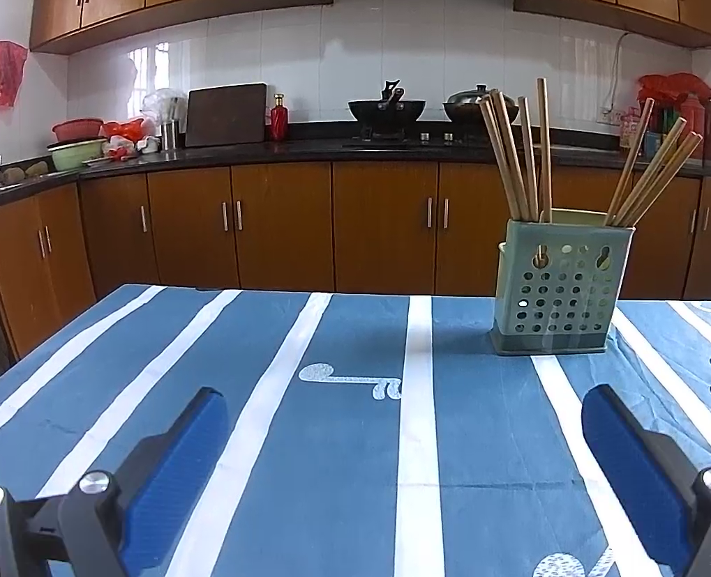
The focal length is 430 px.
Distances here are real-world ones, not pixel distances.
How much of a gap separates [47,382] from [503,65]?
2.117 meters

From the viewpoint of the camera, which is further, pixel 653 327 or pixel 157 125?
pixel 157 125

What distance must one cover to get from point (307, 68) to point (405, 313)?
5.765 ft

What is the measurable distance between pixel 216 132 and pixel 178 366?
1.804m

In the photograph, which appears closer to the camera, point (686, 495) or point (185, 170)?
point (686, 495)

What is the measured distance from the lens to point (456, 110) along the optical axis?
1.600 metres

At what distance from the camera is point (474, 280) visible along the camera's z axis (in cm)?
160.3

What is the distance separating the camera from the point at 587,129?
1849mm

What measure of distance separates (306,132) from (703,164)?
195.2cm

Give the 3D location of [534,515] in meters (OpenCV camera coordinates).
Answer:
(0.111, 0.149, 0.231)

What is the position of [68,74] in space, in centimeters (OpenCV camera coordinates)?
(-179.0, -125.1, 192.6)

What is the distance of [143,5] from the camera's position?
1452mm

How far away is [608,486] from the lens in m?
0.240

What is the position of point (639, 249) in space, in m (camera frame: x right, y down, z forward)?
(1.170, -0.158, 1.491)

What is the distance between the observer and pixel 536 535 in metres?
0.215

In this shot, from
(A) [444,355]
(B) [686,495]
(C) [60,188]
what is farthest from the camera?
(C) [60,188]

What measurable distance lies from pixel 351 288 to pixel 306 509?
4.602 ft

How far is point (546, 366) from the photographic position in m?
0.397

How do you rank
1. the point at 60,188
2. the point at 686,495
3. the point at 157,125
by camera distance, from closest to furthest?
the point at 686,495 < the point at 60,188 < the point at 157,125

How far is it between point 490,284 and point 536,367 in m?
1.258

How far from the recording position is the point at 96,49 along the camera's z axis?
1874 mm

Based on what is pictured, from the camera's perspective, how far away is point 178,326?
49.7 centimetres

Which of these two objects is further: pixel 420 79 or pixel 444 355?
pixel 420 79
